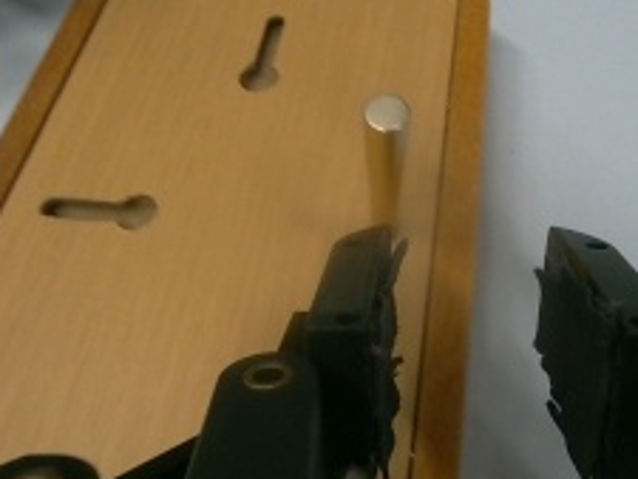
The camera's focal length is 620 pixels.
Give the depth of point (409, 83) relative to the camera. Give it in centimeters. A rough figure will do.
16 cm
I want to know how far point (231, 41) is from the camera. Give it in centimeters. A rough figure will do.
17 cm
Tell me if point (358, 63) is farther away than point (628, 435).
yes
What distance separates point (545, 114) from the camera (centimeters)? A rough figure will do.
17 cm
